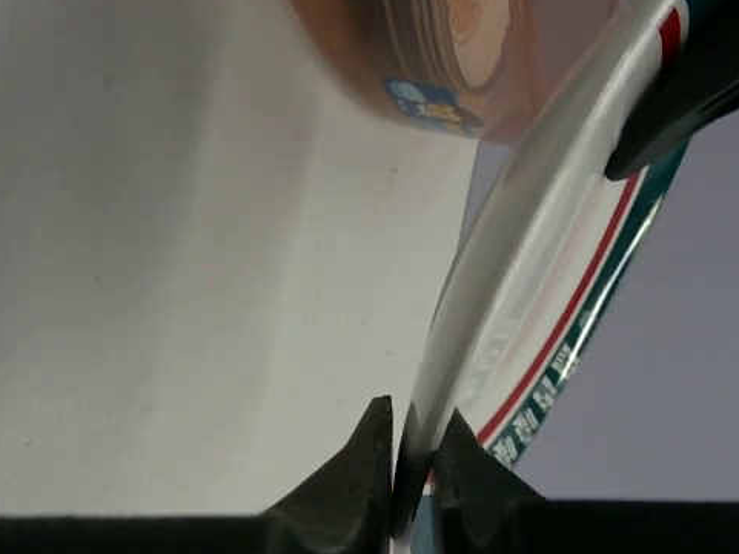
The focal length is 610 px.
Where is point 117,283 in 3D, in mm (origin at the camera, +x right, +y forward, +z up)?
(-118, 293, -3)

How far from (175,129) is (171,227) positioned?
0.048m

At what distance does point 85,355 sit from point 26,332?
0.105 ft

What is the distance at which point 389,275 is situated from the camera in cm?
59.8

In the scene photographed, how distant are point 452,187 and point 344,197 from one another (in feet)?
0.906

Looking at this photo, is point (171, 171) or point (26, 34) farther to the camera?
point (171, 171)

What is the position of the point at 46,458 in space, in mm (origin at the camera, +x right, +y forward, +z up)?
(-141, 271, -80)

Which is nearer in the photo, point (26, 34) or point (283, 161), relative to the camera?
point (26, 34)

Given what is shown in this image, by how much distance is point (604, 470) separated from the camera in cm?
67.7

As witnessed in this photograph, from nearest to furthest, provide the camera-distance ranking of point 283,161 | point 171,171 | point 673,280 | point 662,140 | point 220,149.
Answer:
point 662,140 < point 171,171 < point 220,149 < point 283,161 < point 673,280

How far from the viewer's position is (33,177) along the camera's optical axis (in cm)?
24.8

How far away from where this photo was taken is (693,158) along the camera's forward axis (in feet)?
2.220

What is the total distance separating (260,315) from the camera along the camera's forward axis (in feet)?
1.326

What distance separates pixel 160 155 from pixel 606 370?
1.860 feet

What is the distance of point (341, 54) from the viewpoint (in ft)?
1.358

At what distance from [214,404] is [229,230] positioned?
10.6cm

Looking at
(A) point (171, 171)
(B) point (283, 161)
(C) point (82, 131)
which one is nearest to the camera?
(C) point (82, 131)

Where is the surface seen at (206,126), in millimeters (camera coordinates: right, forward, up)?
(-84, 326, 77)

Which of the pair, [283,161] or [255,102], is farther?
[283,161]

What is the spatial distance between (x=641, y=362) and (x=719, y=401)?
0.094m

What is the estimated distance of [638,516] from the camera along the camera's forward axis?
0.106 ft

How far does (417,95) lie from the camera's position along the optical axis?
411 millimetres

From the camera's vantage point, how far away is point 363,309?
0.553 metres
